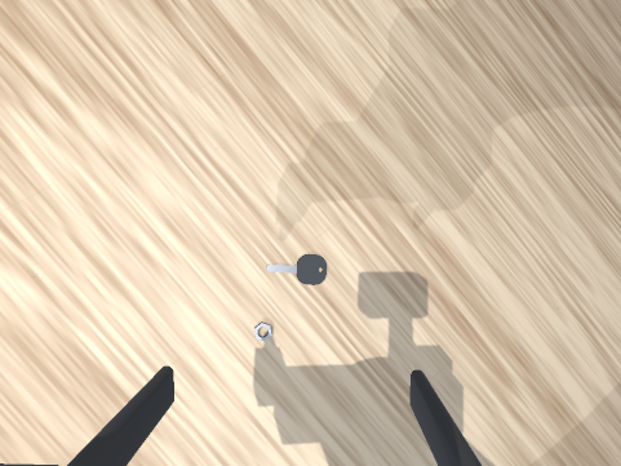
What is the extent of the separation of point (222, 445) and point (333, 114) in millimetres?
297

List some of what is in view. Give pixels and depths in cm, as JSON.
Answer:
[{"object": "key", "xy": [305, 269], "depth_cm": 27.4}, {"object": "nut", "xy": [258, 327], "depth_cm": 25.7}]

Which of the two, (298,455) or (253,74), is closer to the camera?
(298,455)

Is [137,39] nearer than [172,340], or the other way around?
[172,340]

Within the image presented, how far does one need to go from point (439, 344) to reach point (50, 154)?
1.193 feet

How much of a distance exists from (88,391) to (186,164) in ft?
0.610

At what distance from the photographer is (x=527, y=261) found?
0.325 metres

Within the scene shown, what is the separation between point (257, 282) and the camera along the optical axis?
268mm

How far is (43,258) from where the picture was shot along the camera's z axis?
0.238 m

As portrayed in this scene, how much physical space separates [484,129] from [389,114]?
109 millimetres

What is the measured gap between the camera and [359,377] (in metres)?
0.276

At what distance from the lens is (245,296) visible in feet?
0.868

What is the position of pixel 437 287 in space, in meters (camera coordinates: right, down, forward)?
(0.120, 0.051, 0.301)

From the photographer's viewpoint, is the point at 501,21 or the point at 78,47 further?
the point at 501,21

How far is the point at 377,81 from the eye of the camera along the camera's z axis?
314 mm

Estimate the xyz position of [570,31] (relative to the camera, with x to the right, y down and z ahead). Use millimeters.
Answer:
(311, -241, 376)

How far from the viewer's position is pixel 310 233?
282 millimetres

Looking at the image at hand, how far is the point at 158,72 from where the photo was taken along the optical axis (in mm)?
271
